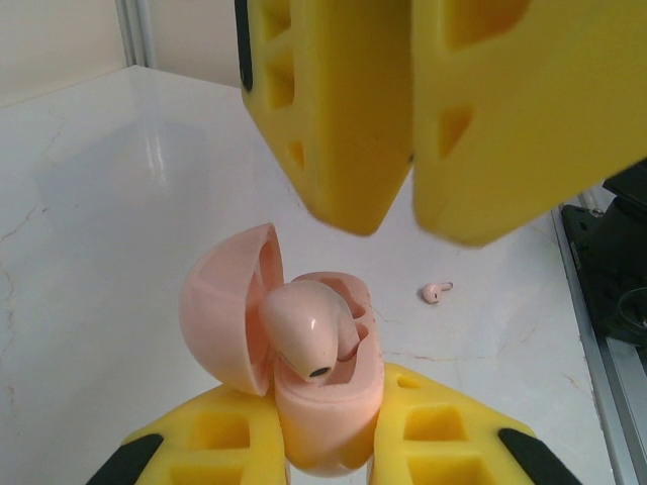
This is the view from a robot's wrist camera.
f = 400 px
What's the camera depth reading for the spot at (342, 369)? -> About 7.0 cm
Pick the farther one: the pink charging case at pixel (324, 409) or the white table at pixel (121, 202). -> The white table
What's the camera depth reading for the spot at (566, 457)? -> About 23.6 cm
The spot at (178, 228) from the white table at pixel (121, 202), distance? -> About 7.2 cm
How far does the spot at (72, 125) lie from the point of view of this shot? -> About 50.5 cm
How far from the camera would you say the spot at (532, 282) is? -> About 36.1 cm
